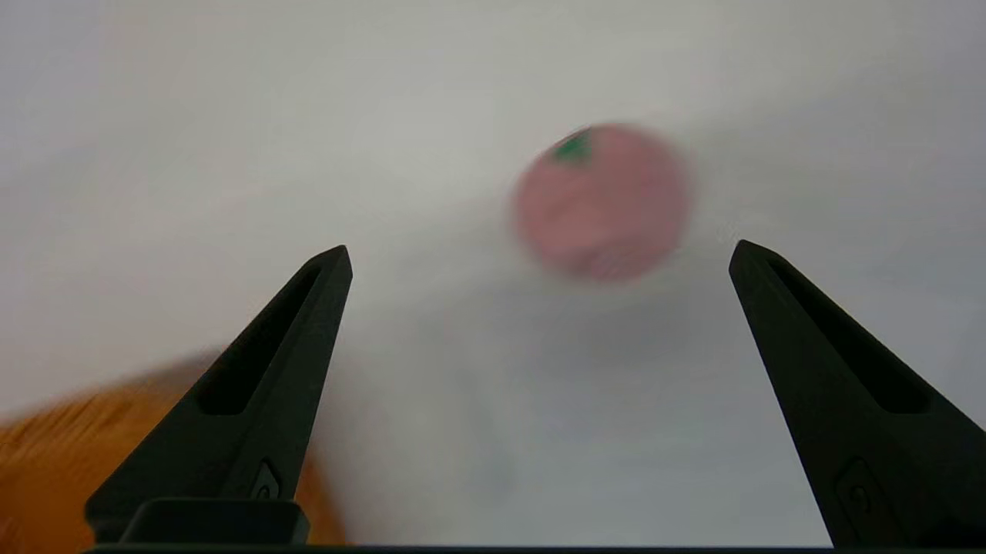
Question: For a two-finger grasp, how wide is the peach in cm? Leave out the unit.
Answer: 8.7

